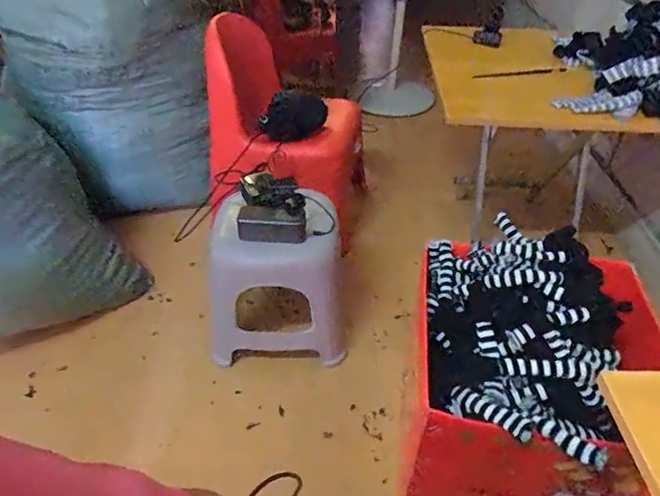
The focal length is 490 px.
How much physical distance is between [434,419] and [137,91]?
51.66 inches

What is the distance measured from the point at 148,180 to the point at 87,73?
1.262 ft

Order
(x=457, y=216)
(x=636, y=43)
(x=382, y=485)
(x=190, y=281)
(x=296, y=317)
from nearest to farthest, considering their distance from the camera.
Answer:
(x=382, y=485) → (x=296, y=317) → (x=636, y=43) → (x=190, y=281) → (x=457, y=216)

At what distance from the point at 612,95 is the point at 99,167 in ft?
4.942

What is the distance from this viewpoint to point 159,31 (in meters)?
1.350

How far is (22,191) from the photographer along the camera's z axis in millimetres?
1124

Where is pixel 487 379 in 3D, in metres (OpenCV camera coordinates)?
(0.223, 0.186, 0.692)

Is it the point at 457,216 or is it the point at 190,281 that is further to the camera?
the point at 457,216

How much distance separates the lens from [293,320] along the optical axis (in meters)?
1.071

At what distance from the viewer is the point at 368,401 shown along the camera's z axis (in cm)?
107.5

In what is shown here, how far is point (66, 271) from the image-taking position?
1226 mm

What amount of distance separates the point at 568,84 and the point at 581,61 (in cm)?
9.1

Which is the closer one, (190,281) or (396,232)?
(190,281)

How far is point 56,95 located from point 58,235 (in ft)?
1.831

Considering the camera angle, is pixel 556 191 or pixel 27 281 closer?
pixel 27 281

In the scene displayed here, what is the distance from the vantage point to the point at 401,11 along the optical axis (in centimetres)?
230.4

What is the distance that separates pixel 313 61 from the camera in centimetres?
241.2

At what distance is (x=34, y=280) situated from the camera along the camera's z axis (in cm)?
118.2

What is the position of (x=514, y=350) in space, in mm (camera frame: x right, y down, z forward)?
(263, 147, 700)

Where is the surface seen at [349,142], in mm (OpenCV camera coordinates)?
(58, -317, 1478)

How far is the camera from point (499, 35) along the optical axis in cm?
135.0

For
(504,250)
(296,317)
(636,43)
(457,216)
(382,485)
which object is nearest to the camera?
(504,250)

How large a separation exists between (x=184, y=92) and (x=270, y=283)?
2.670ft
